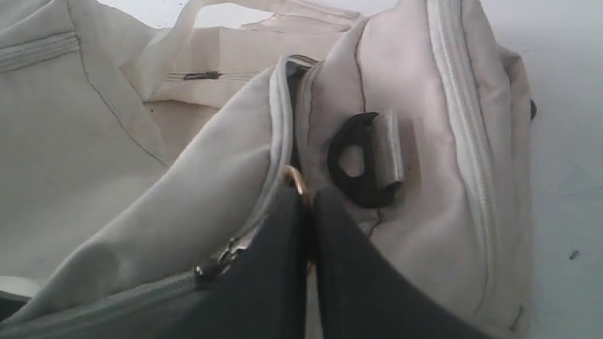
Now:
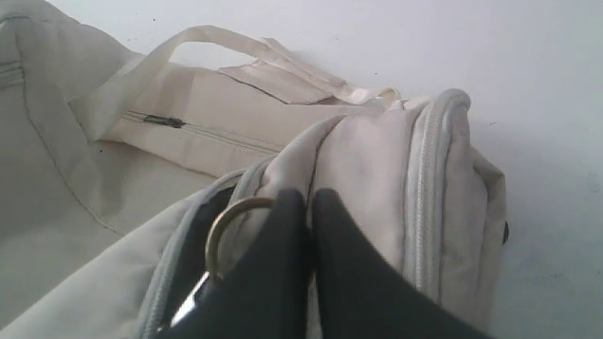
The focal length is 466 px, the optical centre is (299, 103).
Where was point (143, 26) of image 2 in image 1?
[171, 9]
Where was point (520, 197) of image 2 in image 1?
[558, 108]
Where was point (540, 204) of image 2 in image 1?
[580, 112]
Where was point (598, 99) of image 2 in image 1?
out of view
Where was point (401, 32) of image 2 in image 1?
out of view
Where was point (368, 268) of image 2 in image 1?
on the gripper
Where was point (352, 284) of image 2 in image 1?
on the gripper
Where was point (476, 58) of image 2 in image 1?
out of view
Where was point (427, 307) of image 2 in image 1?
on the gripper
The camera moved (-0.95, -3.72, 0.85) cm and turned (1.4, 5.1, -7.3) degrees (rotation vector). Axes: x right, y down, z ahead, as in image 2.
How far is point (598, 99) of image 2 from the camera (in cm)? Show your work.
Match in image 1: out of view, so can't triangulate
Depth: about 43.9 cm
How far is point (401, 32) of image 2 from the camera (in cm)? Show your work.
Match in image 1: out of view, so can't triangulate
Depth: about 56.1 cm
